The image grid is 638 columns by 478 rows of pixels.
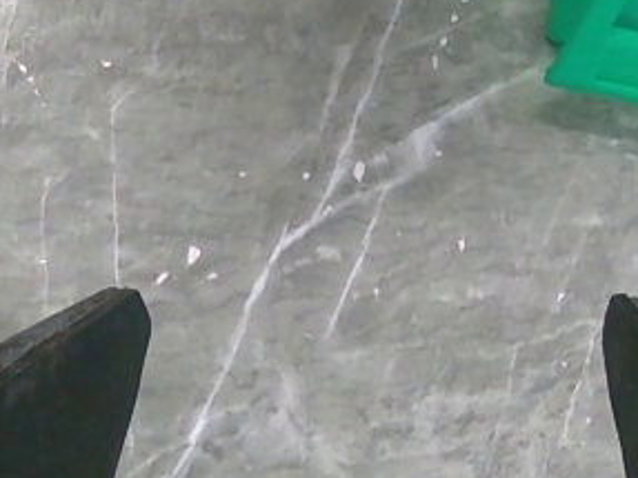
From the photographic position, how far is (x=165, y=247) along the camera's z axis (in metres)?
0.307

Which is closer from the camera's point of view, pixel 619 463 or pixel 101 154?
pixel 101 154

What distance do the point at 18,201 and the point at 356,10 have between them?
13.7 centimetres

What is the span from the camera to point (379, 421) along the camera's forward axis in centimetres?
32.3

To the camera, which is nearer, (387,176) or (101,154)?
(101,154)

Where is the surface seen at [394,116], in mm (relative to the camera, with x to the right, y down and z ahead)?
(29, -46, 326)

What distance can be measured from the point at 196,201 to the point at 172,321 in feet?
0.138

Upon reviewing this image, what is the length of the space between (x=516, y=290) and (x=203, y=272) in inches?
4.73

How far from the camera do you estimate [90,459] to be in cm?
13.3

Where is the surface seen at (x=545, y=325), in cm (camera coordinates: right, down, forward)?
(9.0, 3.4, 33.8)

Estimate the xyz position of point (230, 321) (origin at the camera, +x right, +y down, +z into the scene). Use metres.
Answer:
(-0.030, 0.029, 0.312)

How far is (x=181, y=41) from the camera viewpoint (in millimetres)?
310

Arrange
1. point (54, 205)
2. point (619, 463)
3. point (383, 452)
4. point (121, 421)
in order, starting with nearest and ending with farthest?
point (121, 421)
point (54, 205)
point (383, 452)
point (619, 463)

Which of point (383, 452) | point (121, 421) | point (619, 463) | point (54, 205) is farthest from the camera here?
point (619, 463)

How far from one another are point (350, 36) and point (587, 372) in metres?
0.162

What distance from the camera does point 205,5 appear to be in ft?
1.022

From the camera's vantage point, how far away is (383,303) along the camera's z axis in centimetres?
32.4

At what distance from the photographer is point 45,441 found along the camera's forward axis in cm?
11.9

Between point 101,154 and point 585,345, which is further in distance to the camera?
point 585,345

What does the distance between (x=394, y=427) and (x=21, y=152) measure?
0.162 metres

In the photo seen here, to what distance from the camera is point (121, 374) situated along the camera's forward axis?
14.4 cm

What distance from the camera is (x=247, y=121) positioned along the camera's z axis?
314mm
